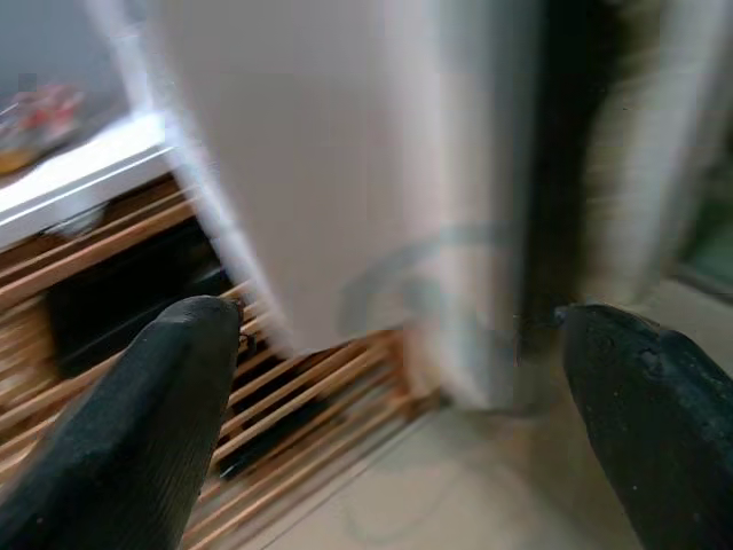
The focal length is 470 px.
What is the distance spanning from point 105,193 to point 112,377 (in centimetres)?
46.4

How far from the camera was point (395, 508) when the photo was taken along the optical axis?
83.0cm

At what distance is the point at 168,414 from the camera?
0.06 metres

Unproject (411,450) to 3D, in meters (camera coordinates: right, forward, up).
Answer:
(0.095, 0.891, -0.352)

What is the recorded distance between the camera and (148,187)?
0.49 metres

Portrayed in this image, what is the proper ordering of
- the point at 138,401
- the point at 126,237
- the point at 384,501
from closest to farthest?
the point at 138,401 < the point at 126,237 < the point at 384,501

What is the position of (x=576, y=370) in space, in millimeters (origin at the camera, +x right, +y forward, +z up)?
(44, 93, -21)

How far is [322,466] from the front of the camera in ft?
2.95

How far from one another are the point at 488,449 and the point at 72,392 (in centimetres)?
69.7

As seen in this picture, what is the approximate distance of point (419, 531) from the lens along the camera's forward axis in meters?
0.81

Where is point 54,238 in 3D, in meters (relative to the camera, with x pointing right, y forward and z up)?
(-0.297, 0.444, 0.029)

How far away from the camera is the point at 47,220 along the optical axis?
17.54 inches

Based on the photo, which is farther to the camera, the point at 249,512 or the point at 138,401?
the point at 249,512

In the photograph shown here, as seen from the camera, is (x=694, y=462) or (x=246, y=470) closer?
(x=694, y=462)

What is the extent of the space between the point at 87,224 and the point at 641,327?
0.49 meters

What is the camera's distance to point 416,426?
0.92 meters

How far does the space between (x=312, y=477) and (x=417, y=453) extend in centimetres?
20.9

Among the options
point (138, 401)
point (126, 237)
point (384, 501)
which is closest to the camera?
point (138, 401)

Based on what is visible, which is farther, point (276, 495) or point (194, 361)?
point (276, 495)

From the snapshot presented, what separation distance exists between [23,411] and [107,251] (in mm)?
267

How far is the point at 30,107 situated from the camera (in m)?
0.48

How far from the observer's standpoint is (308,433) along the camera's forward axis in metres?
0.93

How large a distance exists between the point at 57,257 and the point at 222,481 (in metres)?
0.61
